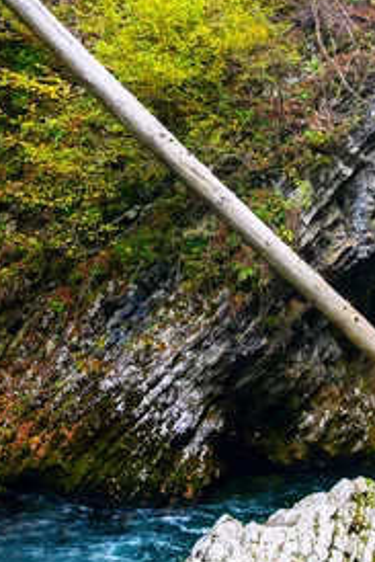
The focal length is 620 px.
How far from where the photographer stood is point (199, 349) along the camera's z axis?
27.2 feet

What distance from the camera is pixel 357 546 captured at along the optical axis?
5209mm

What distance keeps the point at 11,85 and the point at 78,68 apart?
3.26 m

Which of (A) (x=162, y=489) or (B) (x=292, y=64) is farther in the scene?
(B) (x=292, y=64)

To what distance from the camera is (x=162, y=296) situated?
850 cm

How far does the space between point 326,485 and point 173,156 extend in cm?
533

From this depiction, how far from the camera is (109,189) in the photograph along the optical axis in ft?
28.3

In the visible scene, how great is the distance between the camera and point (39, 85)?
8.69m

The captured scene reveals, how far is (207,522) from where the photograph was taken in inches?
301

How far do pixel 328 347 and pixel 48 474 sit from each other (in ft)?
15.4

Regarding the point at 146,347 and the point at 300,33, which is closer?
the point at 146,347

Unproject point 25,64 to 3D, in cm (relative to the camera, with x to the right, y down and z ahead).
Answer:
(-260, -348, 979)

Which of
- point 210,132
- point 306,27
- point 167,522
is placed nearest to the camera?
point 167,522

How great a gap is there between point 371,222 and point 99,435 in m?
5.23

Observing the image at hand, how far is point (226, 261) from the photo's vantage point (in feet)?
28.1

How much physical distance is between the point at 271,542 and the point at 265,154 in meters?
5.72

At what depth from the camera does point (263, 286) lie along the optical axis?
8575mm

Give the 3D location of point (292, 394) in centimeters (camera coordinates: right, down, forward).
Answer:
(157, 170, 941)

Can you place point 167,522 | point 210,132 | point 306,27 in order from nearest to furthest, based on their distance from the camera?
1. point 167,522
2. point 210,132
3. point 306,27

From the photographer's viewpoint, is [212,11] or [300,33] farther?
[300,33]

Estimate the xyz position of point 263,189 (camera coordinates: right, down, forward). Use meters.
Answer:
(1.10, -1.34, 8.97)

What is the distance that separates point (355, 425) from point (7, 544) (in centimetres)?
561

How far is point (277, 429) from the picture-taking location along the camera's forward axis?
953cm
